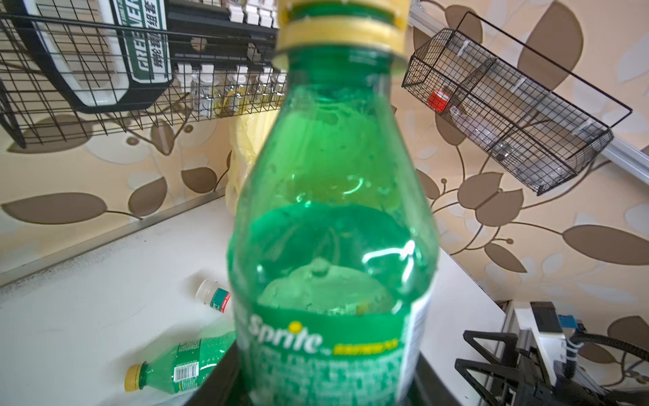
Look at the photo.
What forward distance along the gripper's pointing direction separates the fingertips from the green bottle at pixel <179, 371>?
12.9 cm

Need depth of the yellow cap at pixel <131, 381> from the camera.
31.4 cm

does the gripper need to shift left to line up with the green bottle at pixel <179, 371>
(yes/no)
yes

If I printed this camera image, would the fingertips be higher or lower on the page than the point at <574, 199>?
lower

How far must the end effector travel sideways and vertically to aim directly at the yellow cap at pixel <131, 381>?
left 26.5 cm; down 26.0 cm

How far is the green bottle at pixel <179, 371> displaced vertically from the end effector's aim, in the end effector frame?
down 25.8 cm

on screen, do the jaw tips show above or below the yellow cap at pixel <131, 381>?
above

